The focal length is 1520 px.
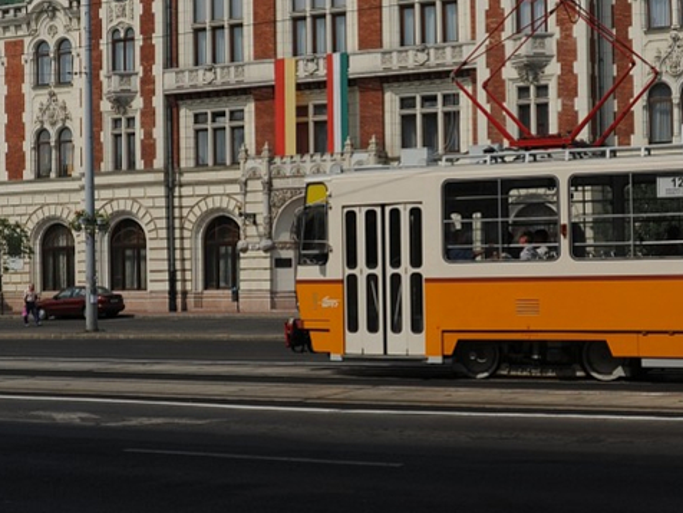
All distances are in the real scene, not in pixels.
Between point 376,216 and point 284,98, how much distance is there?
112 ft

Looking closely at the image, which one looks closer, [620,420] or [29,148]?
[620,420]

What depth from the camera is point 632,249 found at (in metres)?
20.0

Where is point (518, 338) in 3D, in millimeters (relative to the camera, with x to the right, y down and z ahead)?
(2452, 1133, 20963)

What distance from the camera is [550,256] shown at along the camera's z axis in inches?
812

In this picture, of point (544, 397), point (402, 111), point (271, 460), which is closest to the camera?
point (271, 460)

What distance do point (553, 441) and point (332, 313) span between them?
28.2ft

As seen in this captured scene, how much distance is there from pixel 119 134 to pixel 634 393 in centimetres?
4454

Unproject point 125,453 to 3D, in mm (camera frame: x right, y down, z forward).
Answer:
(-1963, 1789, 13959)

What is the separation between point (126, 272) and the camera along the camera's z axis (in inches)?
2381

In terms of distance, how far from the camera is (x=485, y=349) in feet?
71.0

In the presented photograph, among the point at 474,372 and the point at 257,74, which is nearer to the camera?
the point at 474,372

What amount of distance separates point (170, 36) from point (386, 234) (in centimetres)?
3866

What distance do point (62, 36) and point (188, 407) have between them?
46246mm

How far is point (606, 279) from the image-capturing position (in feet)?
66.2

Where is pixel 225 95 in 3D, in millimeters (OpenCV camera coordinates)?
(-4352, -6066, 57711)

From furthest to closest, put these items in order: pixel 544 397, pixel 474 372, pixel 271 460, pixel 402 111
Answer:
pixel 402 111 → pixel 474 372 → pixel 544 397 → pixel 271 460

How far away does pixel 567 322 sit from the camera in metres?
20.5

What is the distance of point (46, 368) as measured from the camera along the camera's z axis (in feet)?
88.2

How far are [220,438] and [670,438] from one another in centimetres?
432

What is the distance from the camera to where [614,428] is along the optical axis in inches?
579

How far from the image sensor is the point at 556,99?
4950 centimetres

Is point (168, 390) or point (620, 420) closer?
point (620, 420)
